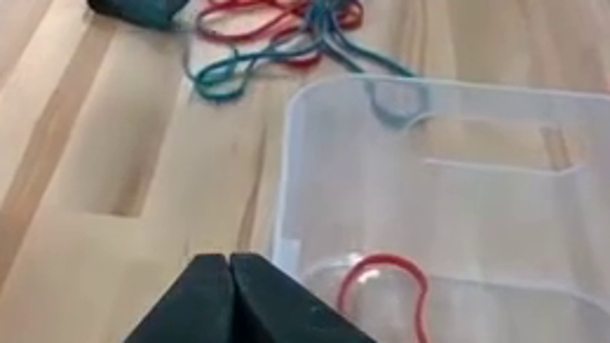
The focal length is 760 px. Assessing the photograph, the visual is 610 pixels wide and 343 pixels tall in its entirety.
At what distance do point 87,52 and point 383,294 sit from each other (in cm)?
20.3

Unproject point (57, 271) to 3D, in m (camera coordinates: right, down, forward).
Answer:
(-0.096, 0.039, 0.283)

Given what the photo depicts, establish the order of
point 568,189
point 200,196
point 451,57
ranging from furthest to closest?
point 451,57, point 568,189, point 200,196

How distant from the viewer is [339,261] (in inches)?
11.84

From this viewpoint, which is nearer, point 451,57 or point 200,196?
point 200,196

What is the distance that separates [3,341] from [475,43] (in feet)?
0.930

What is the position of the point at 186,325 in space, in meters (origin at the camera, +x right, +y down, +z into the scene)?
(-0.013, 0.016, 0.079)

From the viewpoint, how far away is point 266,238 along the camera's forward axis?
0.307m

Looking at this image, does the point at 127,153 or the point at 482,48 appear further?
the point at 482,48

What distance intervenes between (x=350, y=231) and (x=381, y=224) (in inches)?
0.52

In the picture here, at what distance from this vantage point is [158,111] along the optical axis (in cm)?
35.7

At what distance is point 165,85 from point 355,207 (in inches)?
4.64

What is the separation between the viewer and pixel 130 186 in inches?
12.60

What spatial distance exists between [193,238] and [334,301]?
0.061m

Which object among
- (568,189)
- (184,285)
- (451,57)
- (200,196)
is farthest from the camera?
(451,57)

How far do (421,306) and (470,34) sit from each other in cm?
19.0

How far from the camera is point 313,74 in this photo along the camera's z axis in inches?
15.32

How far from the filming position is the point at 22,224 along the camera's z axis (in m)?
0.298

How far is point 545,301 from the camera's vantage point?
29.8 cm

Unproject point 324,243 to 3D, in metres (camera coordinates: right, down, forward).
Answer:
(0.006, 0.028, 0.307)

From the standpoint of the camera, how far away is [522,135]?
36.8 cm

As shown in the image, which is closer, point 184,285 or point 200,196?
point 184,285

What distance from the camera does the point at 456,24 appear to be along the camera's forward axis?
0.432 meters
